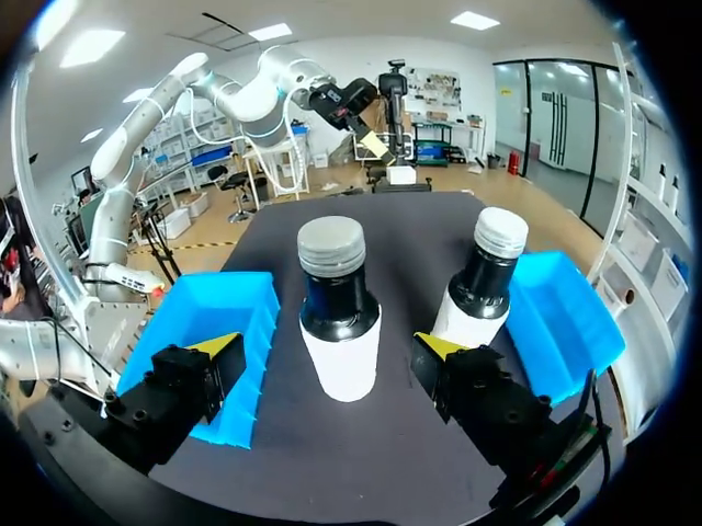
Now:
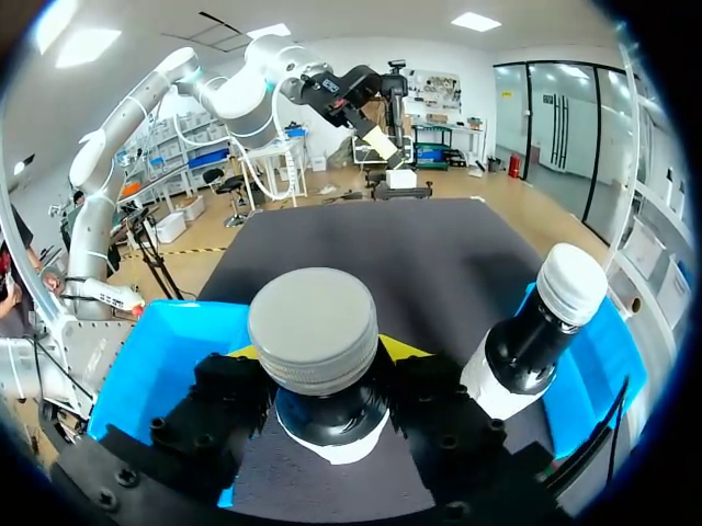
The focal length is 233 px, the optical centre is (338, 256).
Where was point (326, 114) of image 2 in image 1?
[330, 120]
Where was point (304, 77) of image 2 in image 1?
[312, 88]
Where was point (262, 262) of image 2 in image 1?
[275, 246]
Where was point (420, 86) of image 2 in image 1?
[420, 83]
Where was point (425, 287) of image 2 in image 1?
[416, 264]
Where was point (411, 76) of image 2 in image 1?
[411, 74]
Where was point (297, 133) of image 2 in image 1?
[300, 130]
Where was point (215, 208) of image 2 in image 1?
[218, 205]
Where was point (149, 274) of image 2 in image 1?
[158, 267]
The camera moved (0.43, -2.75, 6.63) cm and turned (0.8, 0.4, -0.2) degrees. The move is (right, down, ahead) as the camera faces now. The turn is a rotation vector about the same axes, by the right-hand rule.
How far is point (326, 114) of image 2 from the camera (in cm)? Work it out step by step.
Match in image 1: (330, 120)
Lens distortion: too large to triangulate
Depth by eye ≈ 28.3 cm
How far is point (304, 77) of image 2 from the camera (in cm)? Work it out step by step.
Match in image 1: (312, 88)
Lens distortion: too large to triangulate
Depth by eye ≈ 25.8 cm
